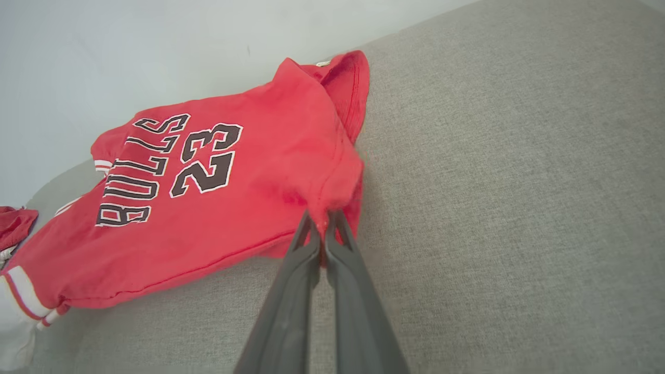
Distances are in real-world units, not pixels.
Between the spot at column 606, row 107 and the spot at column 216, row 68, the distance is 56.0 cm.
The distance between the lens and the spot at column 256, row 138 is 25.8 cm.
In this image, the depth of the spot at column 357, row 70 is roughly 28.3 cm.
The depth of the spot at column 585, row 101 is 18.6 cm.
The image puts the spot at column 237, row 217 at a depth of 20.5 cm.
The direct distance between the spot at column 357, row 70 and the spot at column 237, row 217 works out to 20.6 cm.
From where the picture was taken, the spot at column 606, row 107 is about 17.8 cm away.
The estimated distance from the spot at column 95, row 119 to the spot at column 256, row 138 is 56.4 cm.
